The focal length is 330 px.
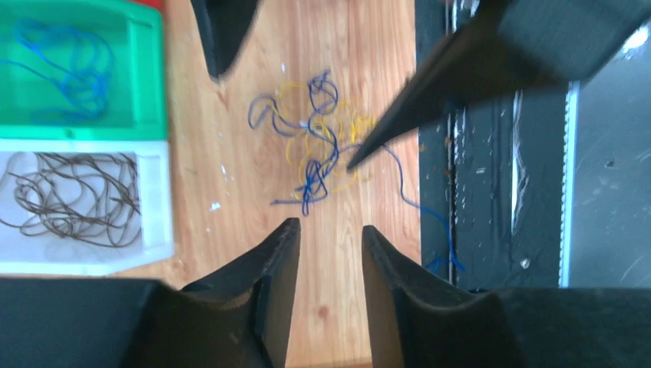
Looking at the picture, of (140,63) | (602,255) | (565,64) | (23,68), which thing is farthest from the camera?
(602,255)

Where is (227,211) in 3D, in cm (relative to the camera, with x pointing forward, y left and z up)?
(36.7, 11.5, -2.7)

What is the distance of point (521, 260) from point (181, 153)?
39.4 centimetres

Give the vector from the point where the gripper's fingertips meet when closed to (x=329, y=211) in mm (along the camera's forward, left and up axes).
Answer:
(217, 1, -9)

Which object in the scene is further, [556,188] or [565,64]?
[556,188]

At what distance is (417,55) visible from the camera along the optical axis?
34.2cm

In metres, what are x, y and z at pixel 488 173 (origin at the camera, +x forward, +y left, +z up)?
(0.359, -0.171, 0.015)

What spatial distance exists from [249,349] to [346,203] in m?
0.31

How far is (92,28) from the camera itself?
1.057 feet

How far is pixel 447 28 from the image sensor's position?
34.0 cm

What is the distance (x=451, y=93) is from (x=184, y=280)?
14.82 inches

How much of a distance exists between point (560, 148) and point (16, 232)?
22.28 inches

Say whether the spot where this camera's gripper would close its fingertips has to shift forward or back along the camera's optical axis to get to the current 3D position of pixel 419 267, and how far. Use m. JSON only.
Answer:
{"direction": "back", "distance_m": 0.054}

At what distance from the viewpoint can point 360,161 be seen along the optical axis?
0.15m

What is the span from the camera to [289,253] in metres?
0.11

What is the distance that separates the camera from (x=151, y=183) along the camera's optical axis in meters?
0.32

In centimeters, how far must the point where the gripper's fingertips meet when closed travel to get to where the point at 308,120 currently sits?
22.1

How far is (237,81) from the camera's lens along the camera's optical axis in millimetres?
345

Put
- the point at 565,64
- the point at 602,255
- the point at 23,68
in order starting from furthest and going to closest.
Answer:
1. the point at 602,255
2. the point at 23,68
3. the point at 565,64

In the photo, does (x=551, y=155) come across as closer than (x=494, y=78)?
No

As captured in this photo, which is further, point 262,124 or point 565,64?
point 262,124

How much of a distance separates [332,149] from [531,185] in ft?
0.72

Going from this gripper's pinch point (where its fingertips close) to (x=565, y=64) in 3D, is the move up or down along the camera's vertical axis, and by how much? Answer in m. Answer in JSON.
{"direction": "up", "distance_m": 0.041}

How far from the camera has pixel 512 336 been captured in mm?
32

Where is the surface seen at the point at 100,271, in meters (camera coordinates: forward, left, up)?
(0.296, 0.209, -0.076)

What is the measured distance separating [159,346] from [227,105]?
0.34 meters

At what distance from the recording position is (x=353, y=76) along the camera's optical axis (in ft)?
1.13
